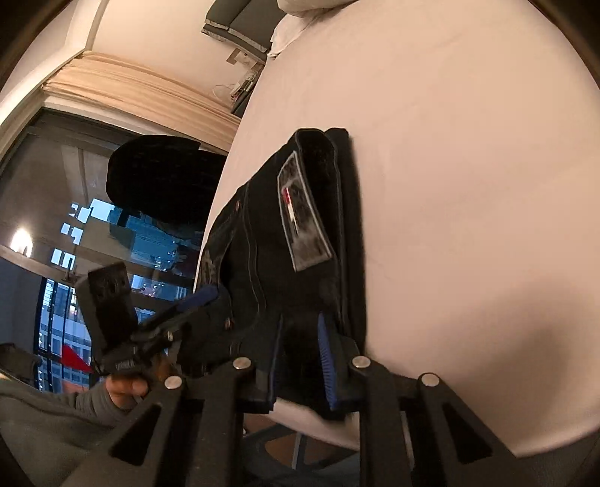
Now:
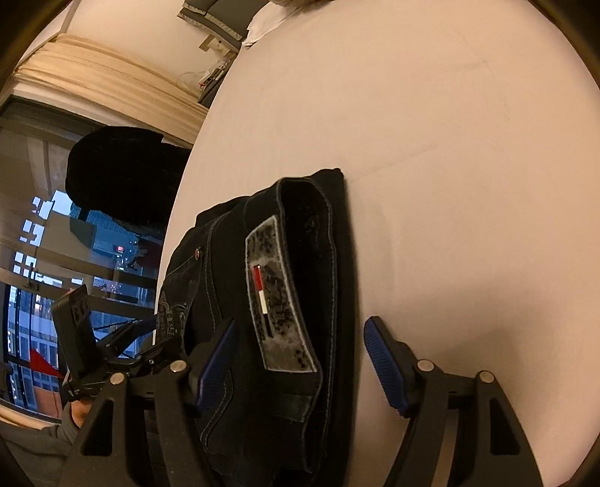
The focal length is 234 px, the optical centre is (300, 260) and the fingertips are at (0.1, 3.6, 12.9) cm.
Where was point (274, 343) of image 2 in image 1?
[300, 241]
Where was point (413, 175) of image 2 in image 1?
[407, 121]
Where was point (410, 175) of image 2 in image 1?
[404, 122]
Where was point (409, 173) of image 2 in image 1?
[403, 121]
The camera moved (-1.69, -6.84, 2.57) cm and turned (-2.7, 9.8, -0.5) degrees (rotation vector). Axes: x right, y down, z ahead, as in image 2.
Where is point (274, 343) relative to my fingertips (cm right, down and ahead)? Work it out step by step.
Same point in image 1: (300, 241)
Lens distortion: small
Without the rotation = (300, 241) rotated by (2.7, -9.8, 0.5) degrees = (260, 229)
Shift in y = 229 − 343 = -114 px
Pixels from centre = 229 − 260 = -31 px
Depth = (focal length × move down − pixels from centre × move ahead) / shift = (234 × (-6.84) − (-31) × 2.57) / (-114) = (-1600.56 − (-79.67)) / (-114) = -1520.89 / (-114) = 13.3 cm
Right of the camera ≈ -1.6 cm
Down from the camera ≈ 5.0 cm
From the fingertips = (right, down, depth) − fingertips = (-1.6, 5.0, 13.3) − (0.1, 3.6, 12.9) = (-1.7, 1.4, 0.4) cm
Would the fingertips close on that exact spot? maybe
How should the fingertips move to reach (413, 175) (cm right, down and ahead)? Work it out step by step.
Same point in image 1: (407, 121)
Lens distortion: too large to triangulate
Estimated depth ≈ 14.0 cm
Right of the camera ≈ 7.8 cm
Down from the camera ≈ -5.8 cm
From the fingertips = (right, down, depth) − fingertips = (7.8, -5.8, 14.0) − (0.1, 3.6, 12.9) = (7.7, -9.4, 1.1) cm
Would the fingertips close on that exact spot? no
